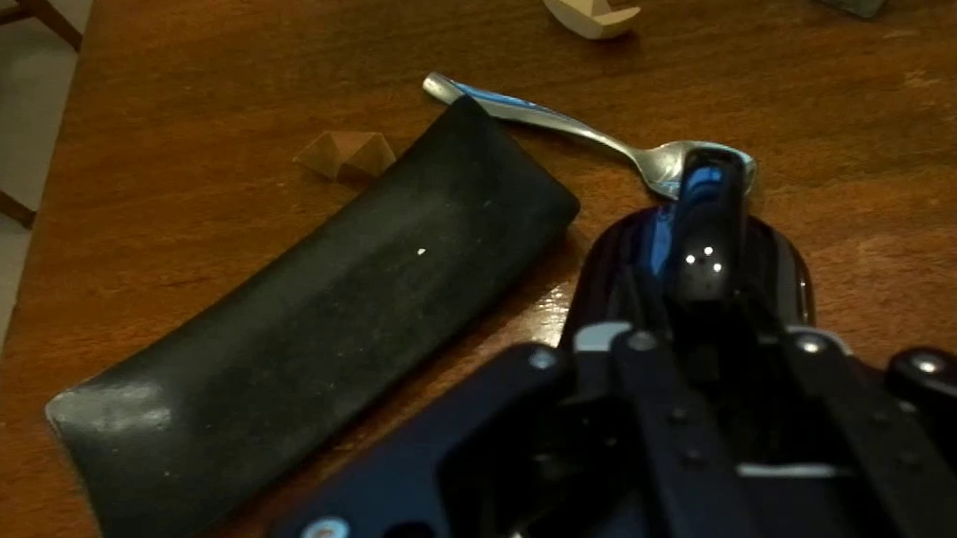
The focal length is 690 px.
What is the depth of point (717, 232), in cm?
15.4
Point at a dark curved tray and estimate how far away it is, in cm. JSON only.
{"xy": [203, 416], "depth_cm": 32.6}
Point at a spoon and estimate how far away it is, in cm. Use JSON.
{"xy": [658, 163], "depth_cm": 37.6}
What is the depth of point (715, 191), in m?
0.165
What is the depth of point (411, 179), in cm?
36.4
